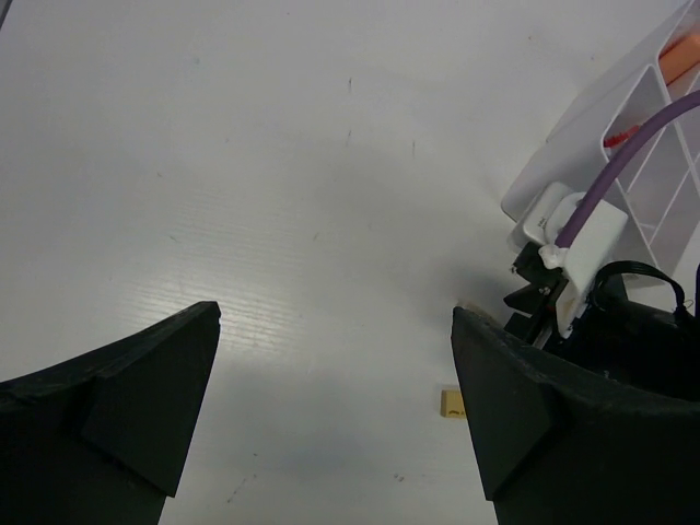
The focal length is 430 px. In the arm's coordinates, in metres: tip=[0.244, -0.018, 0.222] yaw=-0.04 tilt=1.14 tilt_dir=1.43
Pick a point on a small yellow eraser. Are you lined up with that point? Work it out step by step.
Small yellow eraser: pixel (451, 399)
Where the gripper would land if lowered vertically: (283, 349)
Offset right in the image: about 0.141 m
Offset up in the image: about -0.039 m
Image right, in the arm's axes = (cos(yaw), sin(yaw)) = (cos(-0.04), sin(-0.04)) = (0.999, -0.040)
Image up, in the arm's axes = (-sin(yaw), cos(yaw)) = (0.040, 0.999)
Move = offset right * image right + offset up * image up = 0.141 * (0.999, -0.040) + (-0.039) * (0.040, 0.999) = (0.139, -0.045) m
Goal = tip + move = (0.244, -0.018) + (0.139, -0.045) = (0.383, -0.063) m
Length of the move = sqrt(0.139^2 + (-0.045)^2) = 0.146 m
Lined up (within 0.02 m)? 0.146 >= 0.02, so no
